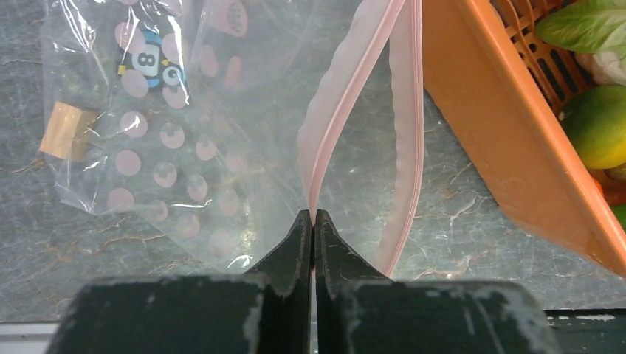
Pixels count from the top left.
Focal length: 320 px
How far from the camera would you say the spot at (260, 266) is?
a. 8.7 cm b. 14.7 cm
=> a. 8.7 cm
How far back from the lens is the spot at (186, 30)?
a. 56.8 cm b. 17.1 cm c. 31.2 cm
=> c. 31.2 cm
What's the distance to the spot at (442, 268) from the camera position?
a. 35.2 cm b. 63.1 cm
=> a. 35.2 cm
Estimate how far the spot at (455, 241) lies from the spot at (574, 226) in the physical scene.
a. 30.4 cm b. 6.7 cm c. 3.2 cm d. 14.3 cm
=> d. 14.3 cm
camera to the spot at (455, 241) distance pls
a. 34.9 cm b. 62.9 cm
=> a. 34.9 cm
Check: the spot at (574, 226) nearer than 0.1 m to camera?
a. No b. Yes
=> a. No
